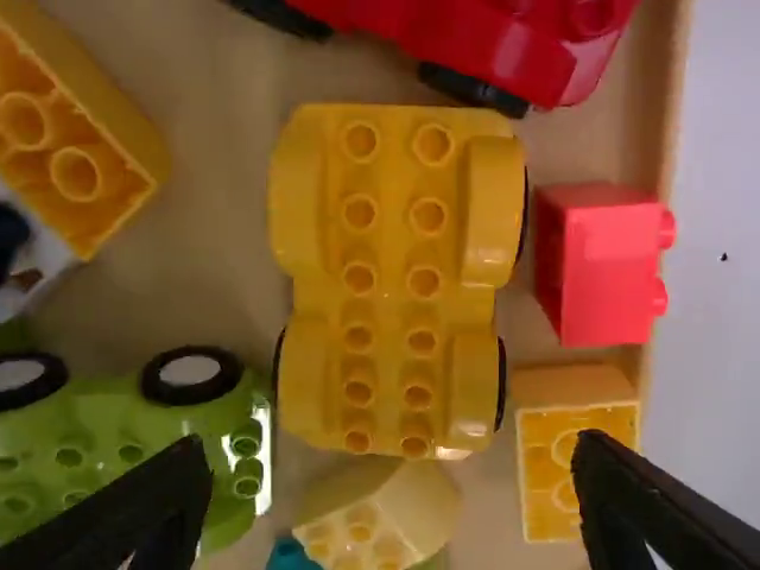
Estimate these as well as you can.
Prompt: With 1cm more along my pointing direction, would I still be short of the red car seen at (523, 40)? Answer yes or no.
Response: Yes.

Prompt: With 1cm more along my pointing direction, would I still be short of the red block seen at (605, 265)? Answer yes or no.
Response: Yes.

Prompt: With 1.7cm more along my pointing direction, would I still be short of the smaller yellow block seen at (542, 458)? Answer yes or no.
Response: Yes.

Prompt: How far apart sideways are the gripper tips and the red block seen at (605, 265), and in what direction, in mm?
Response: I'd say 45mm to the right.

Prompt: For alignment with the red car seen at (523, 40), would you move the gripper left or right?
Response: I'd say right.

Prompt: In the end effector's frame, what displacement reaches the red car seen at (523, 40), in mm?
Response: The gripper should go 25mm to the right, 77mm up and 29mm forward.

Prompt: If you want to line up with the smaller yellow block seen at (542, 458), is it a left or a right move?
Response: Should be right.

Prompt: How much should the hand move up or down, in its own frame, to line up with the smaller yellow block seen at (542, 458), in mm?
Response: The gripper should go 29mm down.

